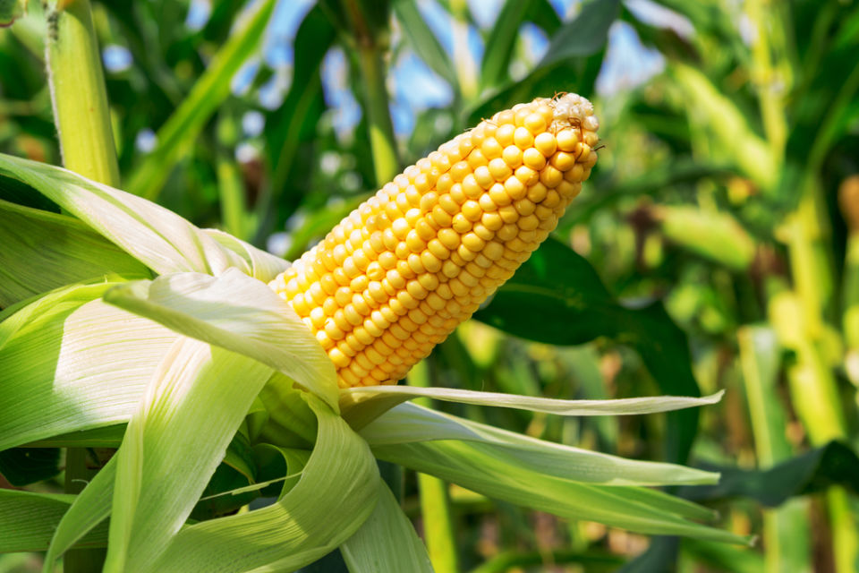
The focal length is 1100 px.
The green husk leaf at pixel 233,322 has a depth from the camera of 403mm.
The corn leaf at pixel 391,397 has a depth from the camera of 460mm.
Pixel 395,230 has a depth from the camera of 459mm.
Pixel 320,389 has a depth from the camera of 443mm.
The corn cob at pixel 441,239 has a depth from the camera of 453mm.
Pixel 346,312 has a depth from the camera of 471mm.
